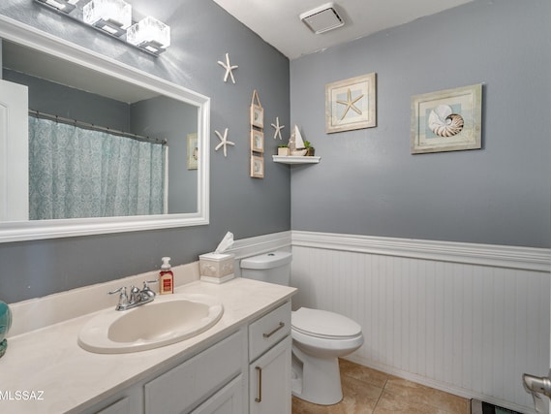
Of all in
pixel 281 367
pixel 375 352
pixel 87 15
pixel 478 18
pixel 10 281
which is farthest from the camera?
pixel 375 352

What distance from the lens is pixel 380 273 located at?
79.4 inches

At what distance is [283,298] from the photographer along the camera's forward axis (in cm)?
126

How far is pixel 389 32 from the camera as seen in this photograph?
1955 millimetres

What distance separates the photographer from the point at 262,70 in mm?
2055

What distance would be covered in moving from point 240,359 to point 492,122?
1.89 m

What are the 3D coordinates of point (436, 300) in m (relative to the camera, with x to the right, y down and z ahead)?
(1.05, 0.61, 1.83)

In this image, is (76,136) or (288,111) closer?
(76,136)

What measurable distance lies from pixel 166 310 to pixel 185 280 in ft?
0.89

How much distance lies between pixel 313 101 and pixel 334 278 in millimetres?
1459

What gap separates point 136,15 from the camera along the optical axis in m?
1.24

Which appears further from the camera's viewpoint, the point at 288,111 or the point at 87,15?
the point at 288,111

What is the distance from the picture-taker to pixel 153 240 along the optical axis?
4.32ft

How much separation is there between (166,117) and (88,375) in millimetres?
1118

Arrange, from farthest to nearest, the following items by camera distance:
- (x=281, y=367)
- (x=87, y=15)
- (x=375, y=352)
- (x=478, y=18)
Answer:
(x=375, y=352) > (x=478, y=18) > (x=281, y=367) > (x=87, y=15)

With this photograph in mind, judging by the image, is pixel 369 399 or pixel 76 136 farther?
pixel 369 399

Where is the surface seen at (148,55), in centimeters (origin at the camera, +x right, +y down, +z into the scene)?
(-60, -71, 129)

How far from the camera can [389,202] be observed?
1989 millimetres

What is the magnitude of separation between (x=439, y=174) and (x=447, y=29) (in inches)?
36.3

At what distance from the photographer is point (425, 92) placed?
6.08 feet

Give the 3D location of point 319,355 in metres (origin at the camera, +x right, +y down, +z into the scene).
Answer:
(0.26, 0.88, 1.64)

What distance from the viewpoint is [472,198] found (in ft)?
5.68

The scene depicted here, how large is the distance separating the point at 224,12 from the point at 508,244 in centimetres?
222
